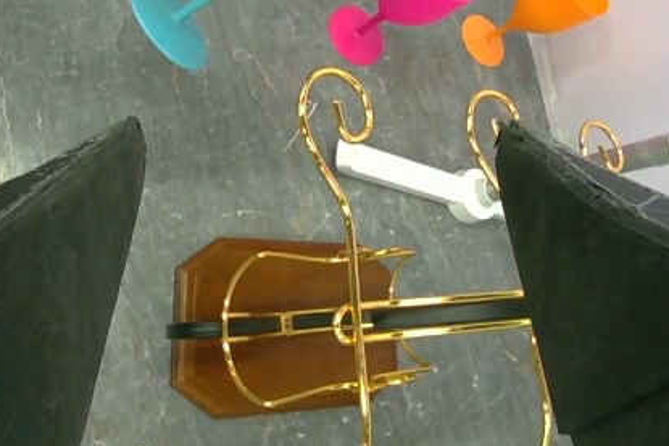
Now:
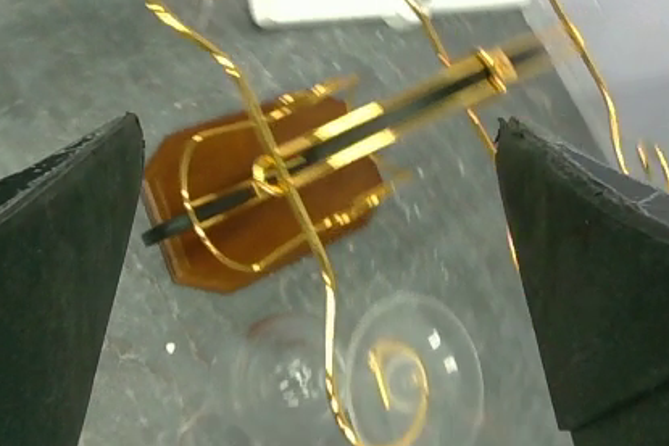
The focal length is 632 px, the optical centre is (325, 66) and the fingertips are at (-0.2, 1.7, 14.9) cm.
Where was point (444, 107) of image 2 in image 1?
[507, 324]
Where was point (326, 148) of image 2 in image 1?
[396, 317]
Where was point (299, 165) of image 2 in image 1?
[367, 322]
